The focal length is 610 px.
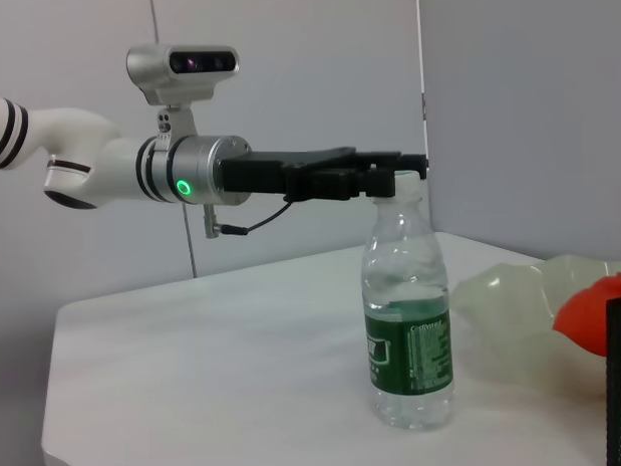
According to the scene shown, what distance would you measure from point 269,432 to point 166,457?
0.074 metres

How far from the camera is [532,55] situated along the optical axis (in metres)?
0.769

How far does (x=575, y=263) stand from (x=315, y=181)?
29.7cm

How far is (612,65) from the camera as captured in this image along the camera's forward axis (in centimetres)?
66.3

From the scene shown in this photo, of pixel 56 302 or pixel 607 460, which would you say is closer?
pixel 607 460

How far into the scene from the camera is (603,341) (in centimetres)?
42.7

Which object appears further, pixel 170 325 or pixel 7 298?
pixel 7 298

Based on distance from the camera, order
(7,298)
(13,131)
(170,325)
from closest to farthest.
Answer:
(13,131)
(170,325)
(7,298)

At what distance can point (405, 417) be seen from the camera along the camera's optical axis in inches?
16.61

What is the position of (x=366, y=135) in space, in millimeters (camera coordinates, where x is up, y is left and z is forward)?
(158, -90, 978)

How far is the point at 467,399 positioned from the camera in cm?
46.2

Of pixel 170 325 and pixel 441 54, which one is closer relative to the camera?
pixel 170 325

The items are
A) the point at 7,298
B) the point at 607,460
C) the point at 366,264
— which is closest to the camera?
the point at 607,460

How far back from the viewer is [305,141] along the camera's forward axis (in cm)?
94.3

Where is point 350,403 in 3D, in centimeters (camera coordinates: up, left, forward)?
(-13.3, -3.1, 47.4)

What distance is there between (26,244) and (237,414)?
19.12 inches

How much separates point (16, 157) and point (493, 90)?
60.8 cm

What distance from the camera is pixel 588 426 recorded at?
409 mm

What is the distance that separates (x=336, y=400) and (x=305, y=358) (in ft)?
0.308

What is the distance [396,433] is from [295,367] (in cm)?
14.9

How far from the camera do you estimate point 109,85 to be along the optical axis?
83.0cm

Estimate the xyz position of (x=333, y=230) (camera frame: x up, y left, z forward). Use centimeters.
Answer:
(0.4, -3.8, 98.6)

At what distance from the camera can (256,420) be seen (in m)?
0.466
